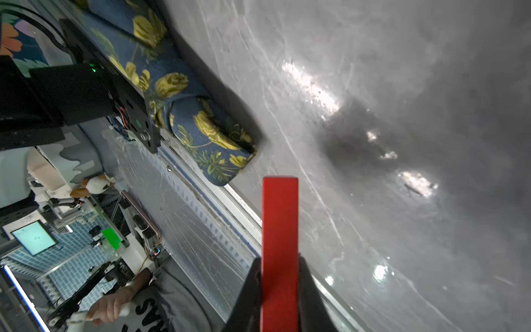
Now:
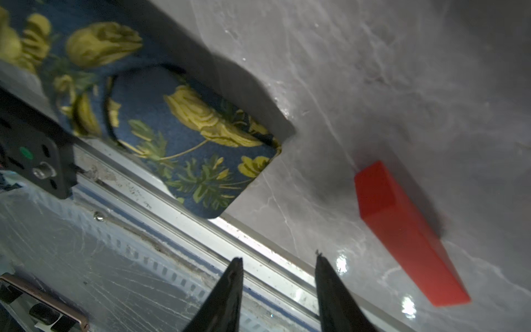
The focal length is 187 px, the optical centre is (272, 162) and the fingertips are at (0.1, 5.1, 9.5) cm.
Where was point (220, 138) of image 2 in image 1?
[217, 142]
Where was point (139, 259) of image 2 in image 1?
[188, 202]
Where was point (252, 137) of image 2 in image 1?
[235, 144]
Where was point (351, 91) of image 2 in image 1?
[299, 125]
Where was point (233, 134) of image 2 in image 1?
[223, 141]
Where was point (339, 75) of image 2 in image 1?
[291, 114]
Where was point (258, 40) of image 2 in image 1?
[248, 85]
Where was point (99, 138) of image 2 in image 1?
[166, 129]
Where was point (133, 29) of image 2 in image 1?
[185, 75]
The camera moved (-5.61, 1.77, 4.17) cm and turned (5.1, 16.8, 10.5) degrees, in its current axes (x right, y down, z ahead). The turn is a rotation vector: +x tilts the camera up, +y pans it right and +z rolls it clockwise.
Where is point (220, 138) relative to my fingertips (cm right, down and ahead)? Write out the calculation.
Match in image 1: (217, 142)
Lens distortion: small
Without the rotation = (217, 142) rotated by (-5.1, -16.8, -10.5) degrees = (149, 174)
Shift in x = 149 - 220 = -71 px
Pixels from centre = 149 - 272 = -123 px
Depth = (focal length × move right - pixels from centre × move ahead) / shift = (187 × (-5.61) - (-123) × 4.17) / (-71) = (-1049.07 - (-512.91)) / (-71) = -536.16 / (-71) = 7.6 cm
Right of the camera = (x - centre x) × depth / focal length = (220 - 272) × 7.6 / 187 = -2.1 cm
Down from the camera = (y - centre y) × depth / focal length = (138 - 162) × 7.6 / 187 = -1.0 cm
From the fingertips = (right, down, depth) - fingertips = (-2.1, -1.0, 7.6) - (0.1, 5.1, 9.5) = (-2.2, -6.1, -1.9) cm
Between the fingers? no
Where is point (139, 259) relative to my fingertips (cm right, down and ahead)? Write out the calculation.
Match in image 1: (188, 202)
Lens distortion: small
Without the rotation = (188, 202) rotated by (-5.1, -16.8, -10.5) degrees = (119, 254)
Shift in x = 119 - 139 = -20 px
Pixels from centre = 119 - 272 = -153 px
Depth = (focal length × move right - pixels from centre × move ahead) / shift = (187 × (-5.61) - (-153) × 4.17) / (-20) = (-1049.07 - (-638.01)) / (-20) = -411.06 / (-20) = 20.6 cm
Right of the camera ≈ -14.7 cm
Down from the camera ≈ 10.0 cm
From the fingertips = (right, down, depth) - fingertips = (-14.7, 10.0, 20.6) - (0.1, 5.1, 9.5) = (-14.8, 4.9, 11.1) cm
Between the fingers? no
